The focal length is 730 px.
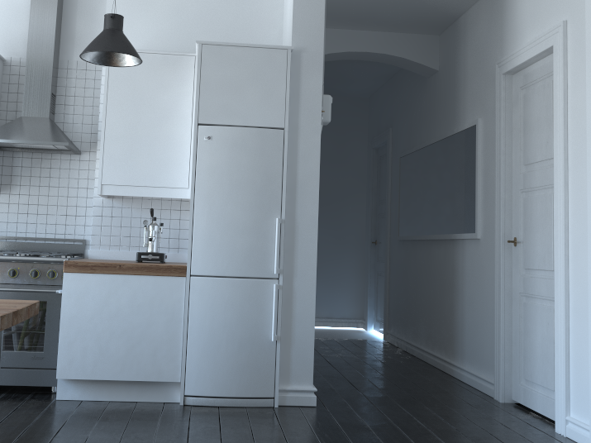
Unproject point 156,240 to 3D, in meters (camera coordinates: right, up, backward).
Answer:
(-0.98, -0.13, -5.11)

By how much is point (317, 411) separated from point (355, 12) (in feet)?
11.3

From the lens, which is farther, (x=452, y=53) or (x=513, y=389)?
(x=452, y=53)

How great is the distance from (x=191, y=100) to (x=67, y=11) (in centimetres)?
137

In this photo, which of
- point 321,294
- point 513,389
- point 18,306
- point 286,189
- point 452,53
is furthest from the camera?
point 321,294

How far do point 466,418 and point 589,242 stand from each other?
5.01 ft

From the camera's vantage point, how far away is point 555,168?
4525mm

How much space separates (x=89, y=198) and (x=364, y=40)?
3.03 meters

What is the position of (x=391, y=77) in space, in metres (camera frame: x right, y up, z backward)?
(1.15, 1.73, -8.70)

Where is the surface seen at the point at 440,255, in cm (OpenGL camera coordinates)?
(132, -31, -676)

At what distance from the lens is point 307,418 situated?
4507mm

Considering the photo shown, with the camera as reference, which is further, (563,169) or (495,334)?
(495,334)

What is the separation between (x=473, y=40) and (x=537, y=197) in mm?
1737

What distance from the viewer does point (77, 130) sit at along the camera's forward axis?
5.48 meters

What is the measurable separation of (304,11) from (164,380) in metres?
2.63

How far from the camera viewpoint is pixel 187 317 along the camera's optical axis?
4.71m

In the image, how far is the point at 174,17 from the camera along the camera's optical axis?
5459 mm

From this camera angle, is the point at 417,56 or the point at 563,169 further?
the point at 417,56

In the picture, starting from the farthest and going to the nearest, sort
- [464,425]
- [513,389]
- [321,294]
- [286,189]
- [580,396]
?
[321,294] > [513,389] > [286,189] > [464,425] > [580,396]

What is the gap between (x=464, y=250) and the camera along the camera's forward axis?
6131 millimetres

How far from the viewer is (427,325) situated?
707cm

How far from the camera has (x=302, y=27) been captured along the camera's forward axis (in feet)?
16.2

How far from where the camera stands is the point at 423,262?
725 centimetres
